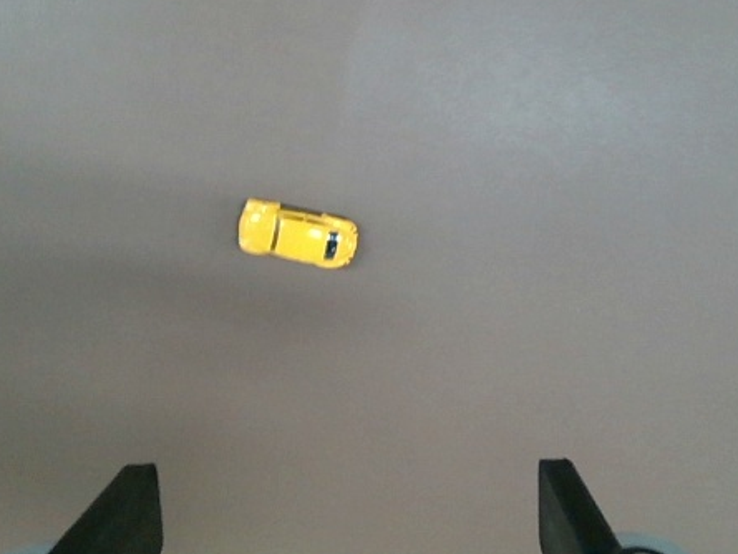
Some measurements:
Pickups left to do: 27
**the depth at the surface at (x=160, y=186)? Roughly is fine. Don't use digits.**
sixty centimetres

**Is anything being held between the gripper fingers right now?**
No, nothing is held.

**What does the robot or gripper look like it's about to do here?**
It seems to be getting ready to pick up a small toy car.

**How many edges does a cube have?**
A cube has 12 edges.

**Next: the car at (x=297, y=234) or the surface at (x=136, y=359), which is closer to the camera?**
the car at (x=297, y=234)

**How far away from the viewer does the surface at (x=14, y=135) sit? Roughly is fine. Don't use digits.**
fifty-nine centimetres

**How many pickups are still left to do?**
There are 27 pickups left to do.

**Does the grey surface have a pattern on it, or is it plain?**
Plain, with no obvious pattern

